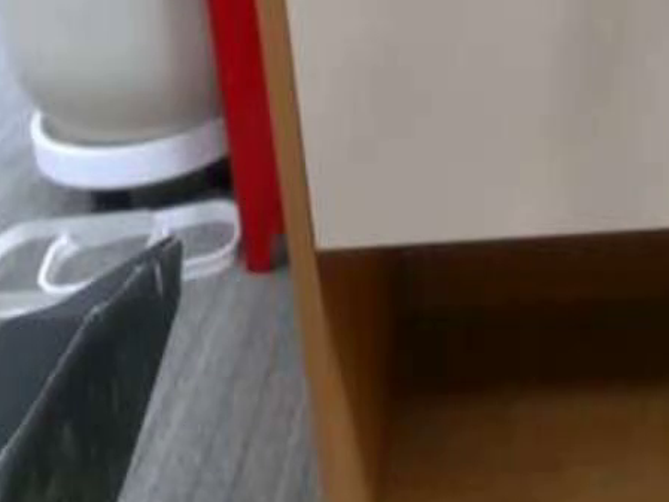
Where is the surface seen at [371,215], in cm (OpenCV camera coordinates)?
(1.7, -1.2, 32.9)

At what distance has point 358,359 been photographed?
0.453m

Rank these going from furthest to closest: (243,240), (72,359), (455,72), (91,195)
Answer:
(91,195) → (243,240) → (455,72) → (72,359)

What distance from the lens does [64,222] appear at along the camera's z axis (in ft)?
3.407

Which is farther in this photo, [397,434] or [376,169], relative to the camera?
[397,434]

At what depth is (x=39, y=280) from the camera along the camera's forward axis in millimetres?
952

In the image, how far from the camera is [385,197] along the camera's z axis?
1.063ft

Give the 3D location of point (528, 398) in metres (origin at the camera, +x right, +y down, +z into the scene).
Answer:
(0.156, 0.089, 0.573)

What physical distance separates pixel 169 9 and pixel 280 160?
0.662m

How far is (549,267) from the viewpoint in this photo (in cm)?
65.4

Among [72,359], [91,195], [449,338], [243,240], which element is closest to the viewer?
[72,359]

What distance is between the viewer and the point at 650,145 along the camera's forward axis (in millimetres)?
296

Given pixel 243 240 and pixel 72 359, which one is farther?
pixel 243 240

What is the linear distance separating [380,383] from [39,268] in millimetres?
606

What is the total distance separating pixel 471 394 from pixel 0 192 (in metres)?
0.911

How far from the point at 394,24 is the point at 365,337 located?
223 millimetres

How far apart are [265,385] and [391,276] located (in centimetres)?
19.6

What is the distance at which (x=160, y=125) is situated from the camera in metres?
0.993

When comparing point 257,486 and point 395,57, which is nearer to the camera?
point 395,57

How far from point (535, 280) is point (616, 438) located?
0.527 feet

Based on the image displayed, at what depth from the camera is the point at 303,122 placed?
1.034 ft

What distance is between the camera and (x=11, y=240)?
3.416ft

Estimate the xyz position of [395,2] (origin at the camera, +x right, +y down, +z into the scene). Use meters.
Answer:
(0.025, -0.074, 0.289)
